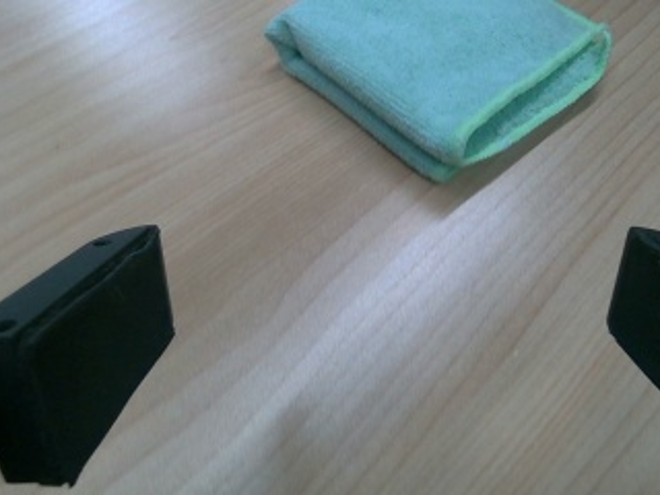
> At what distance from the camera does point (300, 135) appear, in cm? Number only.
21.0
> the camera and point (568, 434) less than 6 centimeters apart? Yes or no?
no
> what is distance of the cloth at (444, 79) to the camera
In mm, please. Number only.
188
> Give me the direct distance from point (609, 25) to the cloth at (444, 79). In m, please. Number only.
0.119
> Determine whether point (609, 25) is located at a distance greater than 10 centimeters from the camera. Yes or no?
yes
